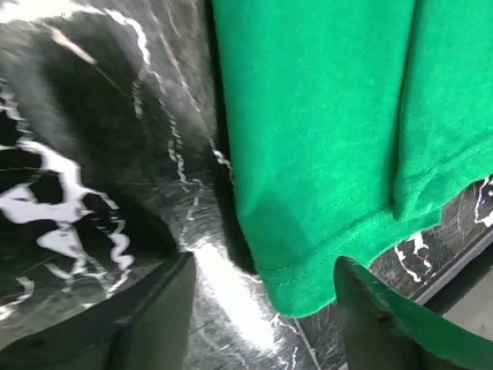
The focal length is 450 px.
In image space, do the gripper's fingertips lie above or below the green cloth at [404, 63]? Below.
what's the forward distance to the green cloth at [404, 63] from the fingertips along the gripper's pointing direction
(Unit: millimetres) Approximately 68 millimetres.
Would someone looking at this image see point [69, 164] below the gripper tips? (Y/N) N.
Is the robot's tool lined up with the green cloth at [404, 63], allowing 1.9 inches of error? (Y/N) N
